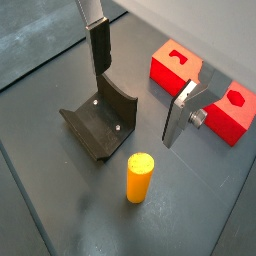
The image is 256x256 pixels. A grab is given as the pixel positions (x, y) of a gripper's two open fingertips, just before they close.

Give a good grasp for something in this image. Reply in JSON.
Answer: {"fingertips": [[122, 177], [154, 174]]}

